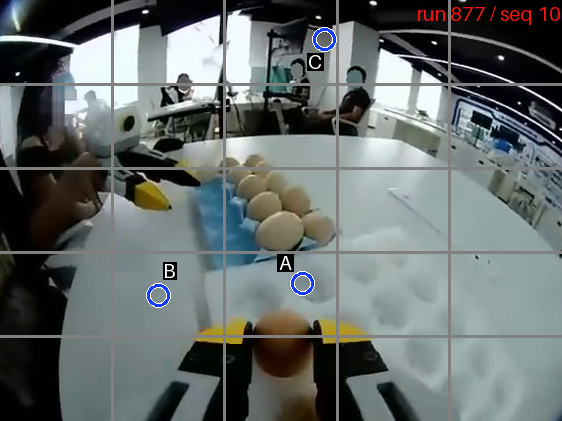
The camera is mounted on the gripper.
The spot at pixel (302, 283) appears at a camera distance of 7.2 inches.
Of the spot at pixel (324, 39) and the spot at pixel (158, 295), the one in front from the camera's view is the spot at pixel (158, 295).
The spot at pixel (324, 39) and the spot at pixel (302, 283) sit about 220.7 inches from each other.
